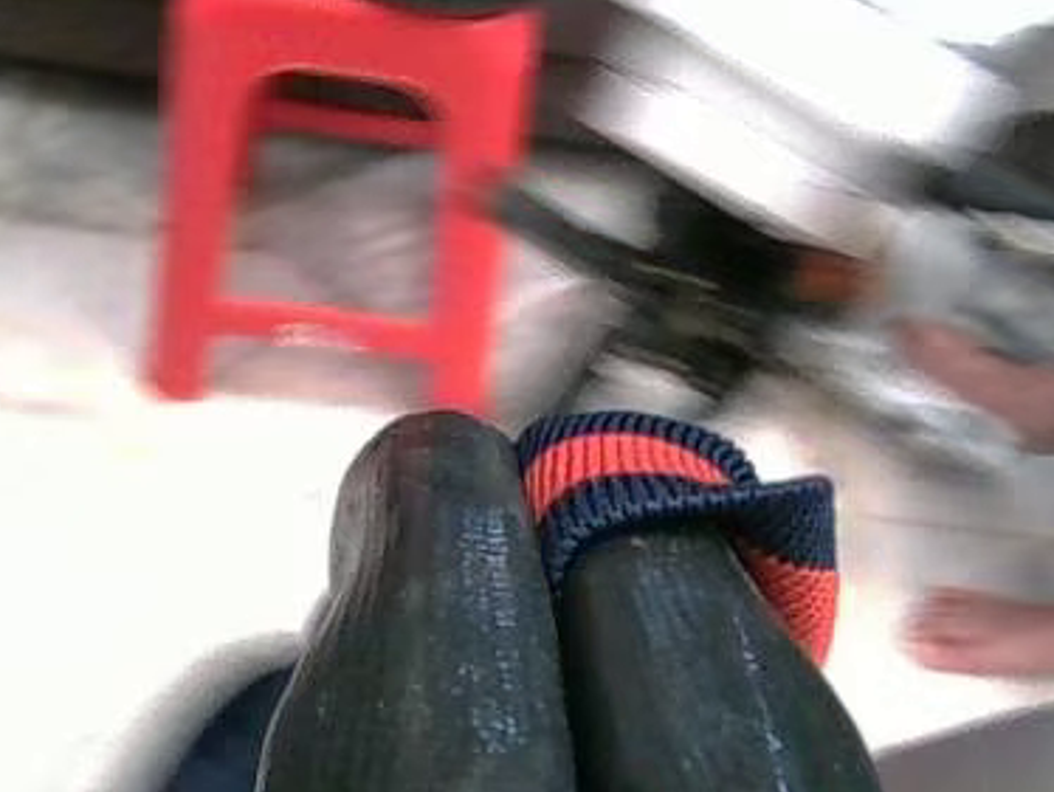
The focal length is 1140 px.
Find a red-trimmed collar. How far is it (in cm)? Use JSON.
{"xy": [686, 483], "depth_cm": 7.6}
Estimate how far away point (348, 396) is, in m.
1.124
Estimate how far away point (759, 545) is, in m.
0.078
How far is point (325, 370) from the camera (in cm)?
114.0
